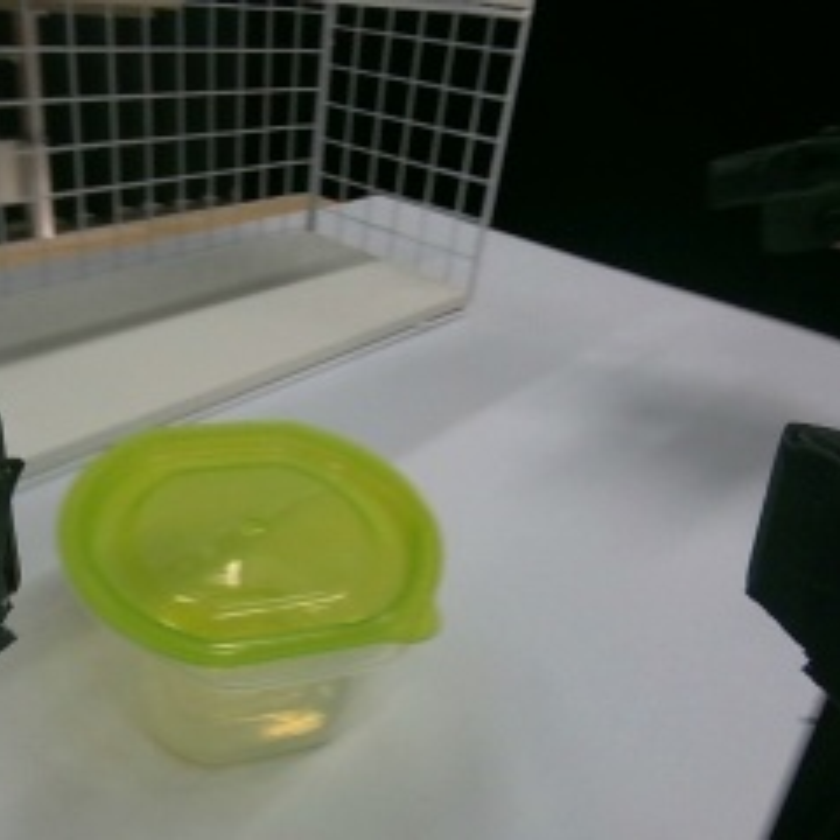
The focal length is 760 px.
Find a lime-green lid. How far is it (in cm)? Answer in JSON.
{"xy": [253, 537], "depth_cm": 21.0}
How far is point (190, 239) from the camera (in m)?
0.56
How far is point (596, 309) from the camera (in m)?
0.57
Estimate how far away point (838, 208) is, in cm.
30.2
